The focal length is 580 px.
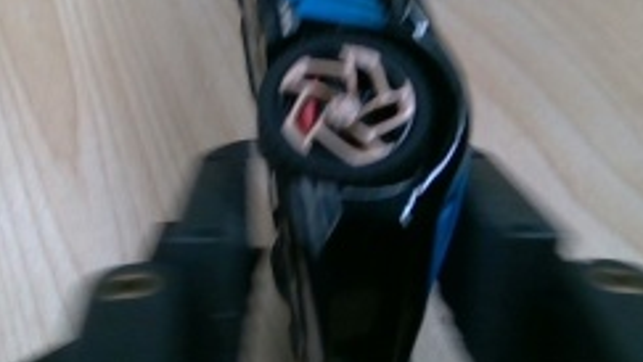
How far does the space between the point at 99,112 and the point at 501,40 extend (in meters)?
0.113

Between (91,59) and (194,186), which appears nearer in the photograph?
(194,186)

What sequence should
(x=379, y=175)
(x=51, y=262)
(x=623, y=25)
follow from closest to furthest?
(x=379, y=175), (x=51, y=262), (x=623, y=25)

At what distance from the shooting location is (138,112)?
0.143 m

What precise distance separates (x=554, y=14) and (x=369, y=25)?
0.121 meters

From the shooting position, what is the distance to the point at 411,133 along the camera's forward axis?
68mm

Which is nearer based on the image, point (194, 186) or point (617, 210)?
point (194, 186)

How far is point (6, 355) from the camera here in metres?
0.115

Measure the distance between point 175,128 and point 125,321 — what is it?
0.287 feet

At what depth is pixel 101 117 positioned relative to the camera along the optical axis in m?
0.141

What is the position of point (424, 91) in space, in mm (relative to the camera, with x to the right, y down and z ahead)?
(12, -11, 70)

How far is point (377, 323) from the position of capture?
7.7 cm

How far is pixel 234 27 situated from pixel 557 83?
0.298 ft

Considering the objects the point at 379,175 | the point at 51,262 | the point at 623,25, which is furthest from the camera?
the point at 623,25

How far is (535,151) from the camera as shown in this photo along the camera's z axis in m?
0.150

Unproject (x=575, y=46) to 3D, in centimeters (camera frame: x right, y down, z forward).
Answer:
(7.3, -3.9, 16.7)

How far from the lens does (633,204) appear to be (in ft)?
0.478

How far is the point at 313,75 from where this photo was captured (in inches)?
2.77

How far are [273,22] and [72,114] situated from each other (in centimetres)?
8.7

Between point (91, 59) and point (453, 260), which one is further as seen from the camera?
point (91, 59)

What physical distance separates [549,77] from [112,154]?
4.66 inches

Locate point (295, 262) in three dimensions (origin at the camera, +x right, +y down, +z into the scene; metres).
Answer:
(-0.003, 0.010, 0.074)

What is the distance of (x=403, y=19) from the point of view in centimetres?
7.5
